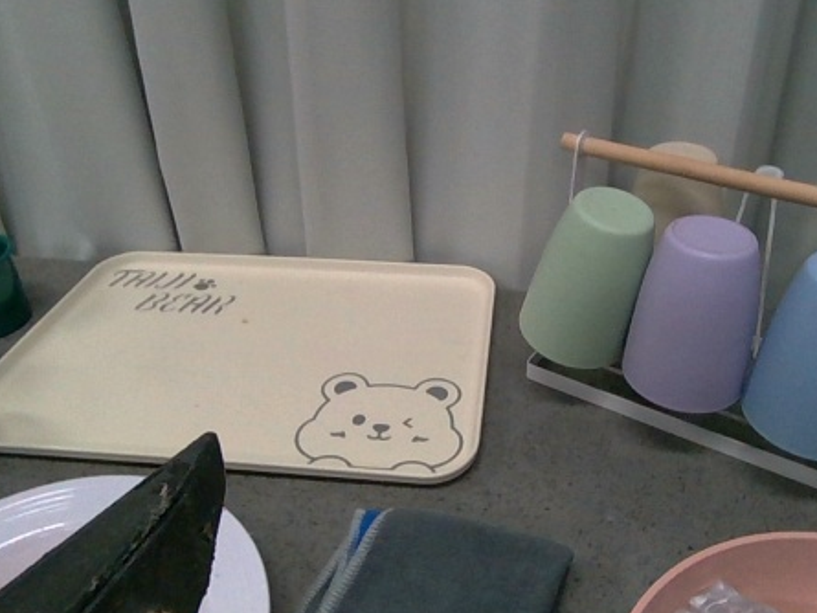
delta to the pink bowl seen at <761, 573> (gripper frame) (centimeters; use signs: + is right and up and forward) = (+12.5, -19.1, +13.2)
